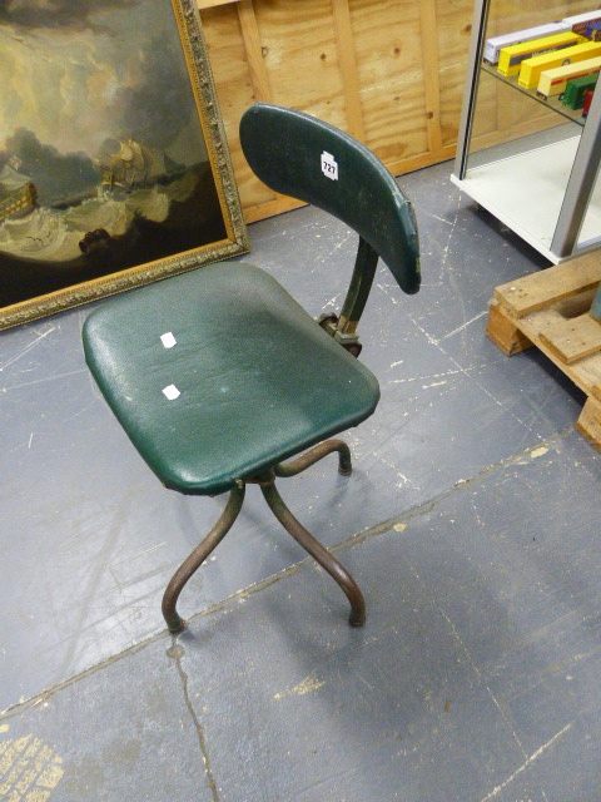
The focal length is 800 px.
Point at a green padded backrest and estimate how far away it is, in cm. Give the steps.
Pixel: (333, 181)
Edge pixels: (248, 110), (418, 253)
Span in pixels = √((418 - 248)² + (253 - 110)²) = 222 px
True span ≈ 31.0 cm
Distance from the camera = focal length × true span / span in pixels = 800 × 31.0 / 222 = 111.7 cm
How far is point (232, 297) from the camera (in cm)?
132.3
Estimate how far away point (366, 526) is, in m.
1.510
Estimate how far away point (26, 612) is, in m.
1.448
